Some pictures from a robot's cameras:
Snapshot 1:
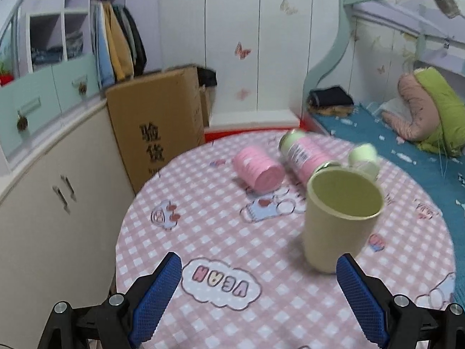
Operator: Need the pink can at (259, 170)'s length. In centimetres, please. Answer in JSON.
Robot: {"value_cm": 8.5}
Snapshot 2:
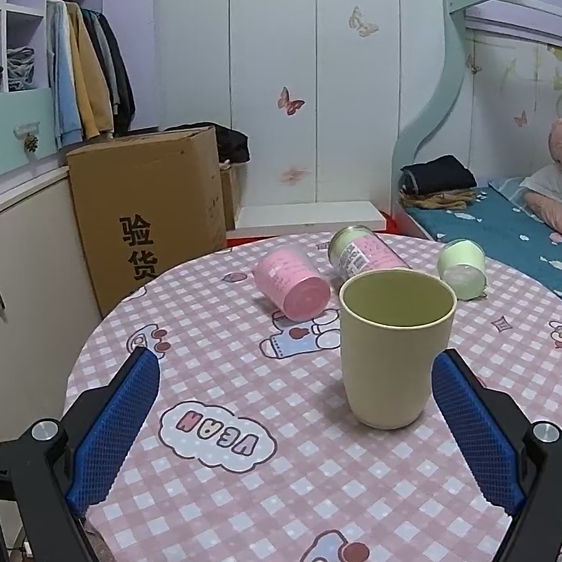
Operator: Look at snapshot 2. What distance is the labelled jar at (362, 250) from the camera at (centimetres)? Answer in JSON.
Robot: {"value_cm": 41.1}
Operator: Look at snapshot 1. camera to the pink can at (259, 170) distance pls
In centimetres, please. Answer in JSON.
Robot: {"value_cm": 32.2}
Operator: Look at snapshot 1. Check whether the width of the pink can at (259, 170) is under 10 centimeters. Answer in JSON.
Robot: {"value": true}
